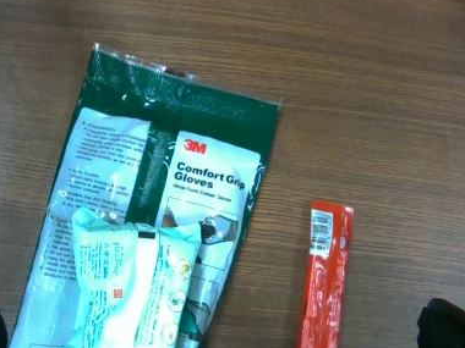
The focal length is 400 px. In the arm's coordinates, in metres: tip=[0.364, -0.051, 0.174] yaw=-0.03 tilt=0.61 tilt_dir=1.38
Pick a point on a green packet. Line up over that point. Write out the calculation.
Green packet: pixel (167, 150)
Where the gripper would land: (183, 274)
Error right in the picture ≈ -0.012 m
Error up in the picture ≈ 0.081 m
Picture right, in the arm's axes = (cos(yaw), sin(yaw)) = (cos(-0.03), sin(-0.03)) = (1.000, -0.030)
Picture up, in the arm's axes = (-sin(yaw), cos(yaw)) = (0.030, 1.000)
Move = error right · picture right + error up · picture up = -0.012 · (1.000, -0.030) + 0.081 · (0.030, 1.000) = (-0.010, 0.081) m
Goal = tip + move = (0.364, -0.051) + (-0.010, 0.081) = (0.354, 0.030) m
Distance to move = √((-0.010)² + 0.081²) = 0.082 m
Lined up already (within 0.02 m)? 0.082 ≥ 0.02, so no
